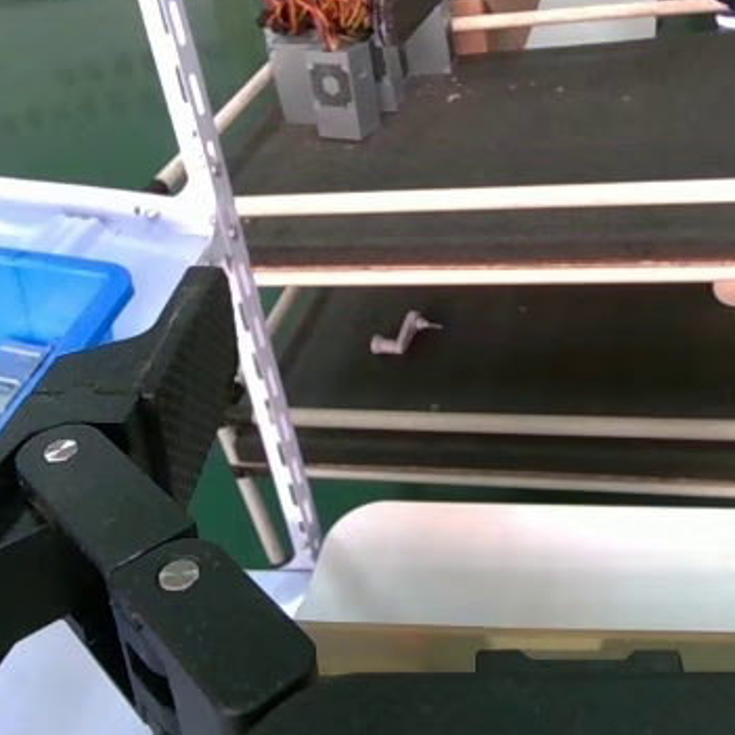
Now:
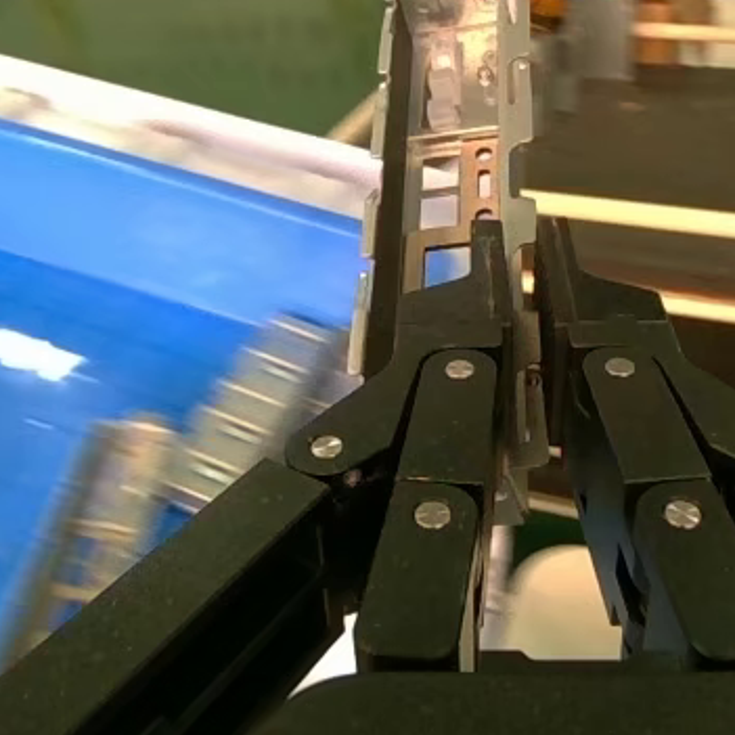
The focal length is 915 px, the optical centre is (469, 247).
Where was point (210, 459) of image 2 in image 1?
out of view
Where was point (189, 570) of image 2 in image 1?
on the gripper
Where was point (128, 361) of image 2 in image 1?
out of view
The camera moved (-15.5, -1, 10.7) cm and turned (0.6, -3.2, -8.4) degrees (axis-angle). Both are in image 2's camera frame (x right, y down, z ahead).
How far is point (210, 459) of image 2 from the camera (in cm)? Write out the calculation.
Same point in image 1: out of view, so can't triangulate
Estimated depth: about 34.3 cm
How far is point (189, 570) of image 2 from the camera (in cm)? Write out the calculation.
Same point in image 1: it moves with the camera, so can't triangulate
Estimated depth: about 8.6 cm
